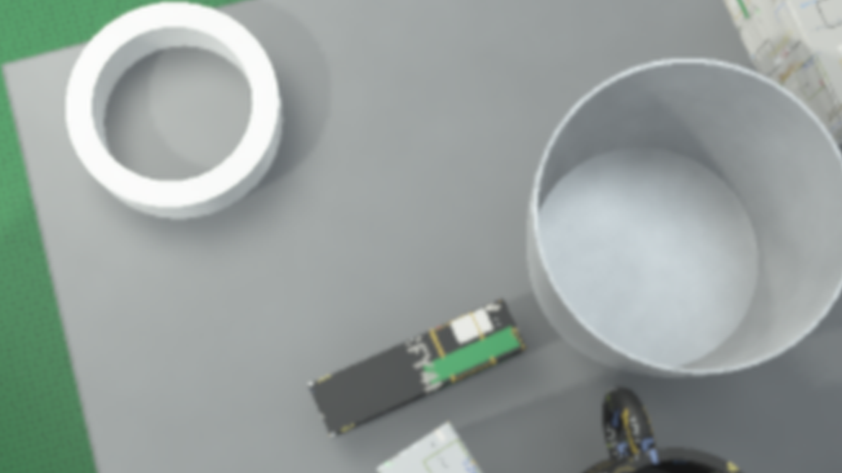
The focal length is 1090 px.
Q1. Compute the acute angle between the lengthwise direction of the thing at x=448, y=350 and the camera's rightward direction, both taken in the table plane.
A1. 24 degrees

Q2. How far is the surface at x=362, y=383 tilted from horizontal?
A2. 0 degrees

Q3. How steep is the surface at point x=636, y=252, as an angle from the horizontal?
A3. 0 degrees

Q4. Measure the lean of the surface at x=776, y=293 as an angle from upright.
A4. 8 degrees

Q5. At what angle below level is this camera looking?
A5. 77 degrees

